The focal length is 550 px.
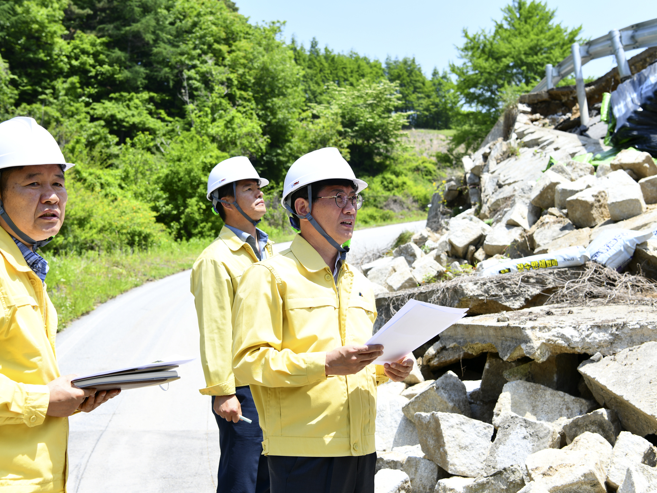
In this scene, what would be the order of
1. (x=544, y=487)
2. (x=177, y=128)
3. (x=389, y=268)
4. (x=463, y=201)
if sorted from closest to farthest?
1. (x=544, y=487)
2. (x=389, y=268)
3. (x=463, y=201)
4. (x=177, y=128)

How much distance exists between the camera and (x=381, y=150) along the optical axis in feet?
123

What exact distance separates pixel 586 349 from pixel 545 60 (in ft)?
84.8

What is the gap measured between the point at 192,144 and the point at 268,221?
4.56 m

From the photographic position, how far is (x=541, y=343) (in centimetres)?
391

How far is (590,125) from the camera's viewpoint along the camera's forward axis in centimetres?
1122

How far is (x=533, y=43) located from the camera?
26374mm

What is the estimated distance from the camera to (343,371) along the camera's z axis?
5.99ft

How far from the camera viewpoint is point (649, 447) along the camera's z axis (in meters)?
3.03

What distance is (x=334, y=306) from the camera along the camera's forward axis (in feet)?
6.85

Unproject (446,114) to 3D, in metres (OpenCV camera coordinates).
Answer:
(12.35, -13.83, 57.60)

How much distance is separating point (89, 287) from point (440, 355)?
839 cm

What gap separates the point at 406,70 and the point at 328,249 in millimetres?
62985

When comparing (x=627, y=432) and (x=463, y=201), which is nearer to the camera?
(x=627, y=432)

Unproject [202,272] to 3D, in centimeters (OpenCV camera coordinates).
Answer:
(-69, 14, 298)

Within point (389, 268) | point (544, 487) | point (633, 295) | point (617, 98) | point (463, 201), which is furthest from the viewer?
point (463, 201)

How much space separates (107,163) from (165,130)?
4.79m

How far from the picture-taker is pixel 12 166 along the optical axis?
1846mm

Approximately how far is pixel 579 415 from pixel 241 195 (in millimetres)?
2681

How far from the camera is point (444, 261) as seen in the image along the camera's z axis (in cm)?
725

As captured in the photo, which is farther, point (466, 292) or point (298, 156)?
point (298, 156)

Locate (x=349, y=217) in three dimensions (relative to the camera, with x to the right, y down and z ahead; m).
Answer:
(0.08, -0.12, 2.18)

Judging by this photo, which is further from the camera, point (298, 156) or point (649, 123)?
point (298, 156)
